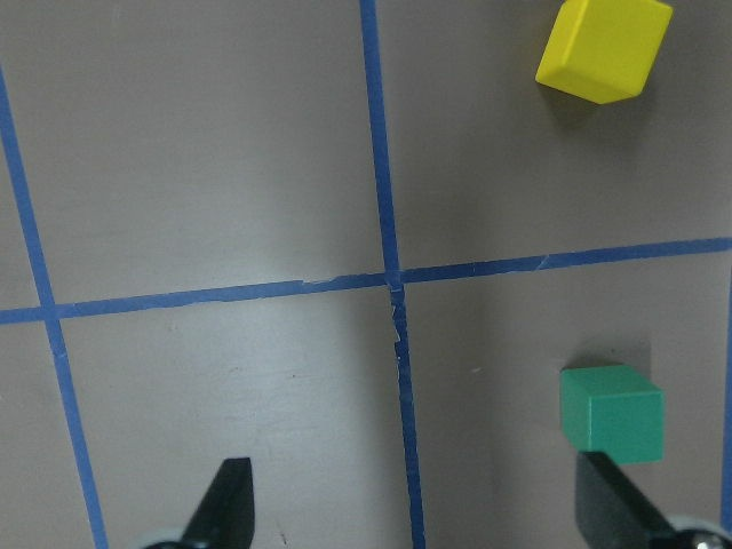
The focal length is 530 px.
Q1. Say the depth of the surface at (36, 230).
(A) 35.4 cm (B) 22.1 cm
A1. (A) 35.4 cm

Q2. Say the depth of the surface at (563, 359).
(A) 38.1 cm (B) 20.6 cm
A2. (A) 38.1 cm

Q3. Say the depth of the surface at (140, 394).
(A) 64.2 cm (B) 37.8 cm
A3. (B) 37.8 cm

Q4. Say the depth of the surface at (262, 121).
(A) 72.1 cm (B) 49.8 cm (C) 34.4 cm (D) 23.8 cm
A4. (C) 34.4 cm

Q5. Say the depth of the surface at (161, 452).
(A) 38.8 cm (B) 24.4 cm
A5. (A) 38.8 cm

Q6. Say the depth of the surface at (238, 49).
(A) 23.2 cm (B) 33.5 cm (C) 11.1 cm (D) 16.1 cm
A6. (B) 33.5 cm

